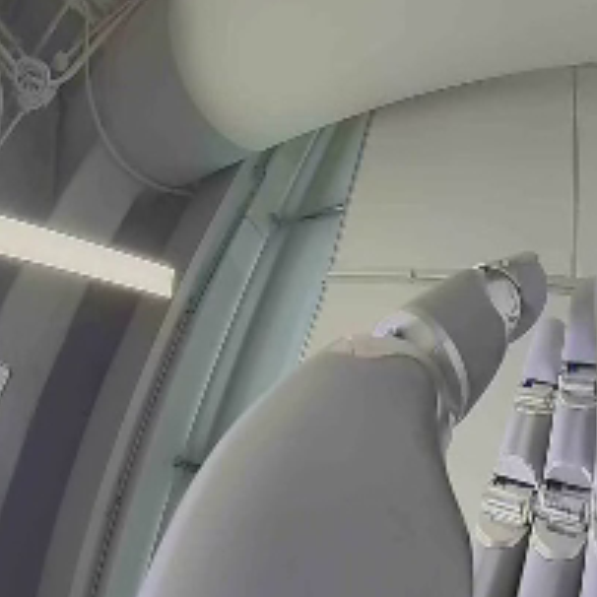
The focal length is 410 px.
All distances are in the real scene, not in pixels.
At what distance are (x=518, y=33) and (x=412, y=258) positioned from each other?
2.333 feet

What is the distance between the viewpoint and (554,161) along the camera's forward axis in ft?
3.85

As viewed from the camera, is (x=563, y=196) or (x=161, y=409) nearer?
(x=563, y=196)

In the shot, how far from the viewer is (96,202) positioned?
1.87 m

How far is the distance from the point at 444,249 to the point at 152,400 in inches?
48.20

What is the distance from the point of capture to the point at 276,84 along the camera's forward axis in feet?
5.16

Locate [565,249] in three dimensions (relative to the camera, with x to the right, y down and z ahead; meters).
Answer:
(0.765, -0.150, 1.014)

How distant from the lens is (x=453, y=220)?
4.271 feet

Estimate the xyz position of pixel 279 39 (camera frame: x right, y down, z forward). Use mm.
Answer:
(-107, -750, 1430)

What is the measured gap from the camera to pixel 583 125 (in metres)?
1.17

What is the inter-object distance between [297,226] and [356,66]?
0.89 metres

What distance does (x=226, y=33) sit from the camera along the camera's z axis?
1464 mm

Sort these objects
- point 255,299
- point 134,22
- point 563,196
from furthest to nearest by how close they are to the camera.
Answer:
point 255,299
point 134,22
point 563,196

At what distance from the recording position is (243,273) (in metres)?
2.16

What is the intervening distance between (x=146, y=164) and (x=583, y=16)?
1.91 meters

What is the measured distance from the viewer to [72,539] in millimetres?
1283

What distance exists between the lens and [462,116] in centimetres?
152.1

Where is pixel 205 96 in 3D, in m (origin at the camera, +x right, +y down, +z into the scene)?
(-0.410, -0.675, 1.683)

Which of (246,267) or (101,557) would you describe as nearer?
(101,557)

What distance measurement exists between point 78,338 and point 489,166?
1.68 metres

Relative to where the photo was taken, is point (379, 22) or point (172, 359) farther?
point (172, 359)

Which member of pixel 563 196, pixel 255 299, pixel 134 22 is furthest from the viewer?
pixel 255 299

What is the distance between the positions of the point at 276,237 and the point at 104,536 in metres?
1.44
